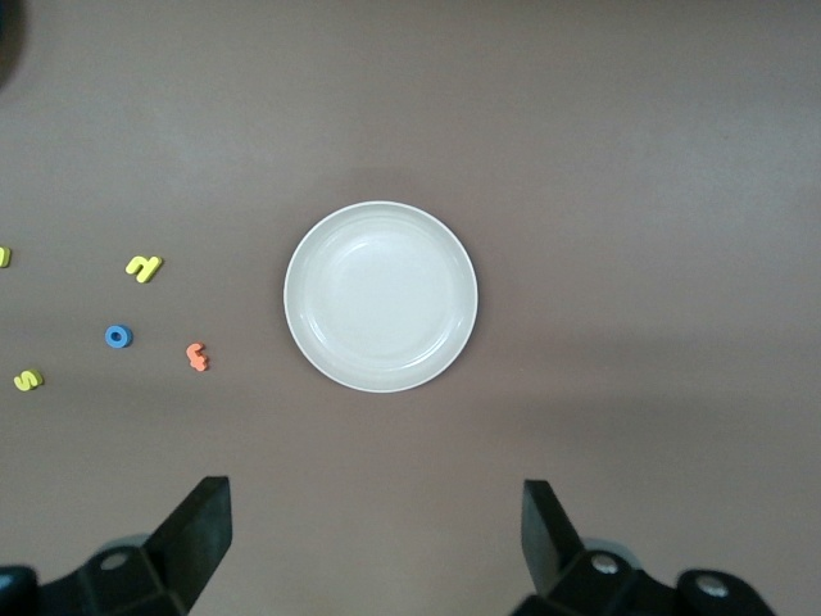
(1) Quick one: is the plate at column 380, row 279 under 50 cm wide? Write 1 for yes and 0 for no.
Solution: 1
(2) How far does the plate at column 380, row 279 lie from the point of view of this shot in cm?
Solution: ~52.6 cm.
